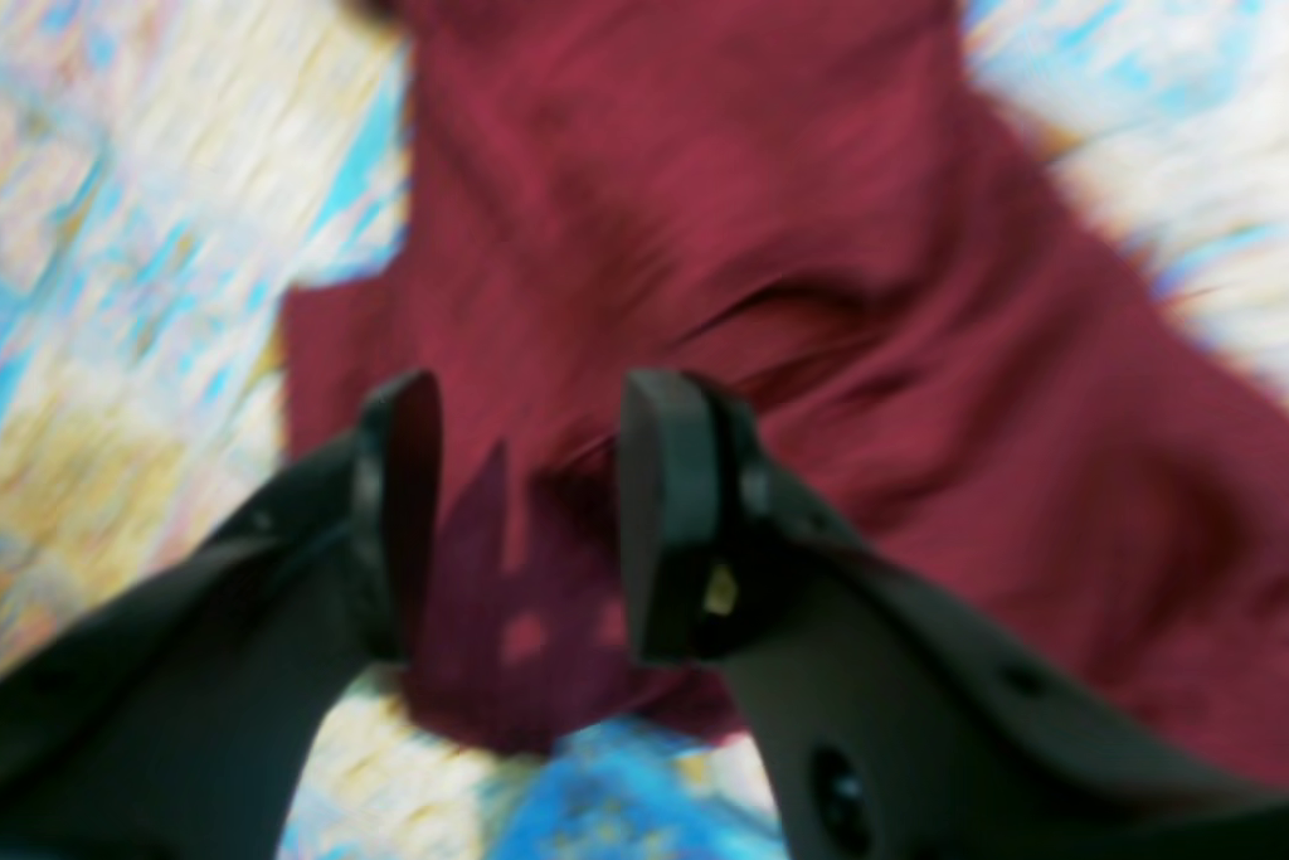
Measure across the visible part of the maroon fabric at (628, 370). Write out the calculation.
Actual size ≈ 32.3 cm
Edges: (288, 356), (1259, 397)
Size in the image = √((1259 − 288)² + (397 − 356)²) = 972 px
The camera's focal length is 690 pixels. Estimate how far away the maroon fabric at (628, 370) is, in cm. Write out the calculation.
Distance from the camera = focal length × actual size ÷ size in the image = 690 × 32.3 ÷ 972 = 22.9 cm
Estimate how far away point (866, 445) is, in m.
0.22
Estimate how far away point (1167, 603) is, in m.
0.20
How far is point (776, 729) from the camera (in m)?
0.09
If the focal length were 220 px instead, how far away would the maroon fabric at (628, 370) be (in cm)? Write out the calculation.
Distance from the camera = focal length × actual size ÷ size in the image = 220 × 32.3 ÷ 972 = 7.3 cm
